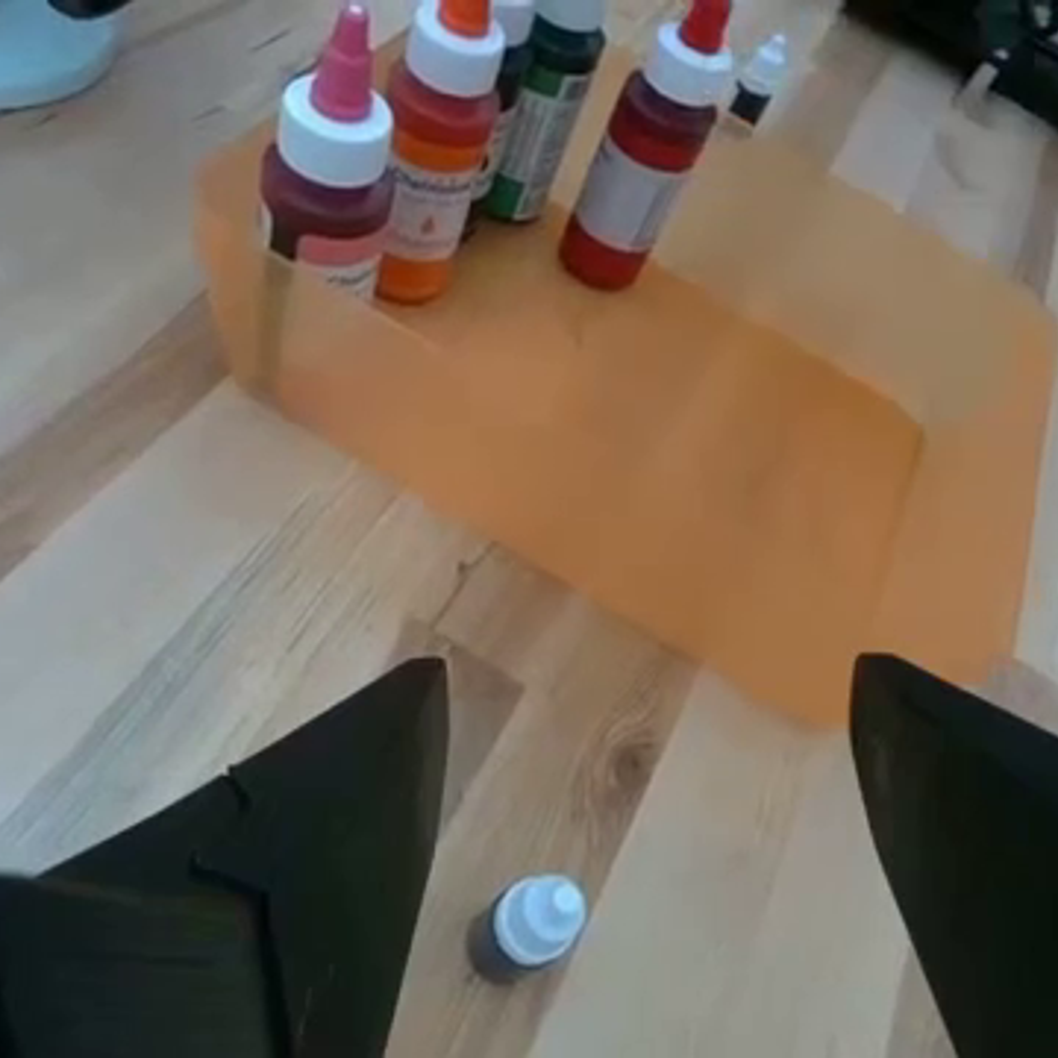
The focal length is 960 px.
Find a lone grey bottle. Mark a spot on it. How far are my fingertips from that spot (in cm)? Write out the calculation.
Where the fingertips would meet: pixel (658, 705), depth ≈ 11.0 cm
Lone grey bottle: pixel (530, 927), depth ≈ 20.2 cm
Forward = object depth − fingertip depth = 20.2 − 11.0 = 9.2 cm
Right of the fingertips ≈ -1.9 cm
Down from the fingertips ≈ 6.4 cm
Straight-line distance = √(forward² + right² + down²) = √(9.2² + (-1.9)² + 6.4²) = 11.4 cm
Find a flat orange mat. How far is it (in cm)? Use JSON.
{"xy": [800, 474], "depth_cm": 36.0}
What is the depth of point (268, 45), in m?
0.398
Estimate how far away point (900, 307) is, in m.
0.375
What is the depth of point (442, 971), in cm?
22.6
